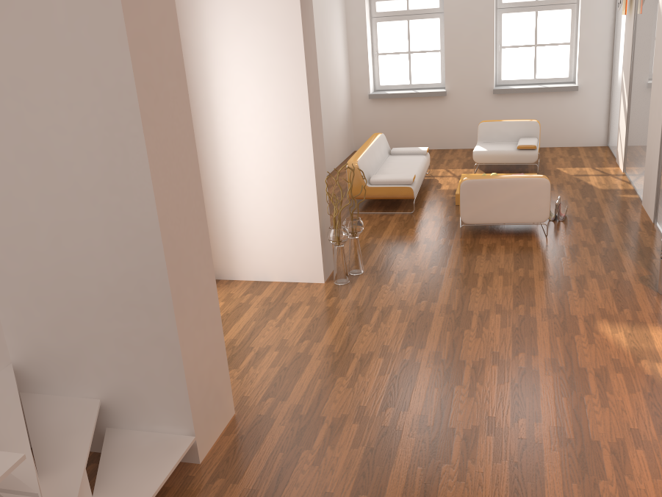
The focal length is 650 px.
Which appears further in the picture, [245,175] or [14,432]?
[245,175]

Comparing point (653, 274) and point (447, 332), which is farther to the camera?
point (653, 274)

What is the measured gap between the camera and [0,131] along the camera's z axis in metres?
3.32

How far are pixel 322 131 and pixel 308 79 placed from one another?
0.57m

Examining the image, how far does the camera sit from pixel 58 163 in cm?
329

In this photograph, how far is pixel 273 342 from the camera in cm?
506

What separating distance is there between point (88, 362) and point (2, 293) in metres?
0.61

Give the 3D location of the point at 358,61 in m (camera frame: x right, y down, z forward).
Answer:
(0.48, -3.22, 11.18)

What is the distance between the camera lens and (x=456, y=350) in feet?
15.5

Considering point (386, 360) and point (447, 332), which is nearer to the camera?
point (386, 360)

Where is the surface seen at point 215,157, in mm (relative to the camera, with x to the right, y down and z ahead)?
(-1048, -826, 5938)

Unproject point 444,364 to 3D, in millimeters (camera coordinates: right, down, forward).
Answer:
(797, 809, 4555)

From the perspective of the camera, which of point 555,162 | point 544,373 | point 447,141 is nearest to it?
point 544,373

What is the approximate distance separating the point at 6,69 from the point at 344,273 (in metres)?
3.47

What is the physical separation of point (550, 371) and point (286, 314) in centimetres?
220

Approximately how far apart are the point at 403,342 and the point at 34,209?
272cm

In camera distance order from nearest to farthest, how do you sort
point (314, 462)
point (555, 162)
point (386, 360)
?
1. point (314, 462)
2. point (386, 360)
3. point (555, 162)

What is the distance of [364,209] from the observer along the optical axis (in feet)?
27.1

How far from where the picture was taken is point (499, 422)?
12.7 ft

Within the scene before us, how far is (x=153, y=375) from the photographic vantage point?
3.61 m

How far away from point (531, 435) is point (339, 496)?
1.18m

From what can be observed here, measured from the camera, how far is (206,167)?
599cm

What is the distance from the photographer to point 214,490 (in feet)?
11.6
